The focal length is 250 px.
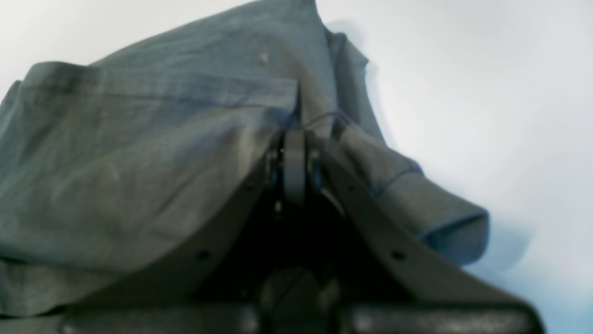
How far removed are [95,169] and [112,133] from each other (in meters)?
0.026

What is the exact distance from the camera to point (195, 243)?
6.2 cm

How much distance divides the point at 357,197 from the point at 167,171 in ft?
0.381

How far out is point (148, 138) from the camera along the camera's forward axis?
0.160 meters

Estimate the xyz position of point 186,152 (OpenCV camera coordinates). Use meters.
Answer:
(-0.065, -0.009, 0.149)

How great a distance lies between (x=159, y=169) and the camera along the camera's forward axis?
0.147 m

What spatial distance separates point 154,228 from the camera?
0.140 meters

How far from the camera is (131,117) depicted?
16.3cm

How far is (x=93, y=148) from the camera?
0.528 ft

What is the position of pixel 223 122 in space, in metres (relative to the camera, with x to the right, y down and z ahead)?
(-0.045, -0.027, 0.155)

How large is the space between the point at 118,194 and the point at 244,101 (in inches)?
3.65

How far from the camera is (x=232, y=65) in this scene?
0.177 meters

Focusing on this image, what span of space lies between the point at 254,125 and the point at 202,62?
0.217 feet

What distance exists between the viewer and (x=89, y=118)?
6.46 inches

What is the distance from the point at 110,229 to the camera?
142mm

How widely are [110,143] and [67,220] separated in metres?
0.051

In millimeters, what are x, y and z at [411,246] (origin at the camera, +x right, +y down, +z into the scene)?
(27, 19, 61)

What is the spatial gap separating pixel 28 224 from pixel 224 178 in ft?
0.374
